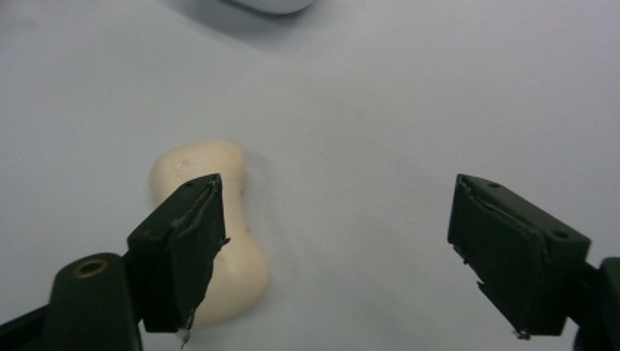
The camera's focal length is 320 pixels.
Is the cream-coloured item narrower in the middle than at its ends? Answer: Yes, it narrows in the middle.
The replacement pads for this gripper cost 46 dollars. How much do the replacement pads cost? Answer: 46 dollars.
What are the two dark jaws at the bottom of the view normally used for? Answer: Gripping and picking things up.
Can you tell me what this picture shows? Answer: A smooth cream-coloured object lies on a plain pale grey surface, with two black gripper fingers in the foreground and the edge of a whitish object at the top.
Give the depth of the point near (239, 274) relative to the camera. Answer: 0.136 m
